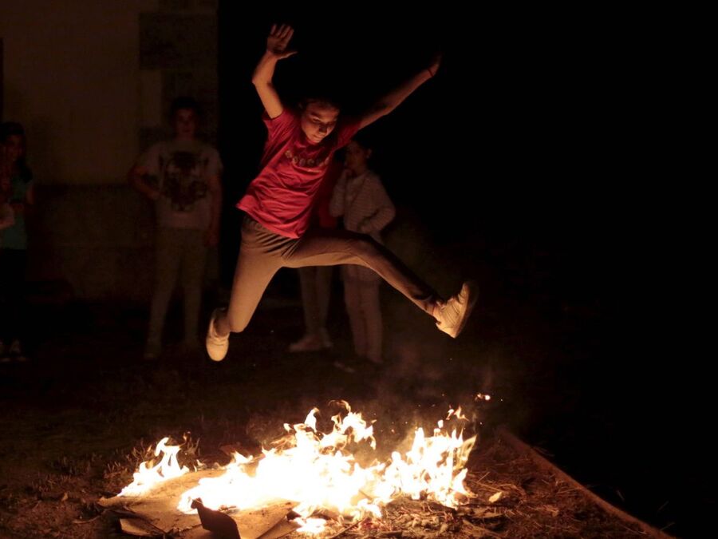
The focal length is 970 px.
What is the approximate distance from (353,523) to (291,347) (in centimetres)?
408

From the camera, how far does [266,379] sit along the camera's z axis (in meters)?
7.89

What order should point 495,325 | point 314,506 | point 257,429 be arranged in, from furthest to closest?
point 495,325
point 257,429
point 314,506

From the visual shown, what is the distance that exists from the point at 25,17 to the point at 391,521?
25.6ft

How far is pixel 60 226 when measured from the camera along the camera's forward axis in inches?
417

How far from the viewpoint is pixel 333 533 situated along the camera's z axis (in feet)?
15.7

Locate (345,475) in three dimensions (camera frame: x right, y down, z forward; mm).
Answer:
(-72, 1114, 5256)

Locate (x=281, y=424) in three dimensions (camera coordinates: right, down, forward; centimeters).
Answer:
(-50, 100, 628)

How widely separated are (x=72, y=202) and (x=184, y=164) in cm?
292

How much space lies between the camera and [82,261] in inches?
421

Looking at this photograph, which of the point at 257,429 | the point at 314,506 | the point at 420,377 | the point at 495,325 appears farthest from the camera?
the point at 495,325

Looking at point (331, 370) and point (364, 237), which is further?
point (331, 370)

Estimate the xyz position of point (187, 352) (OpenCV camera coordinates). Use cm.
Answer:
(-151, 73, 852)

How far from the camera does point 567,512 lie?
5.13 m

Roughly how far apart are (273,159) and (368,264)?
32.6 inches

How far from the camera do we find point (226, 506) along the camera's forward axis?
5.02m

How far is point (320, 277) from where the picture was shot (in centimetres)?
878

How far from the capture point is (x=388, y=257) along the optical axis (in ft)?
18.6

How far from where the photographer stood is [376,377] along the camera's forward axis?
25.9 ft

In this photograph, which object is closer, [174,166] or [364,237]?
[364,237]

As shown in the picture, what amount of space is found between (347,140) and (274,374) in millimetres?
3000

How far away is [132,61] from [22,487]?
623cm

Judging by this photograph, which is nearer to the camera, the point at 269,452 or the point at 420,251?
the point at 269,452
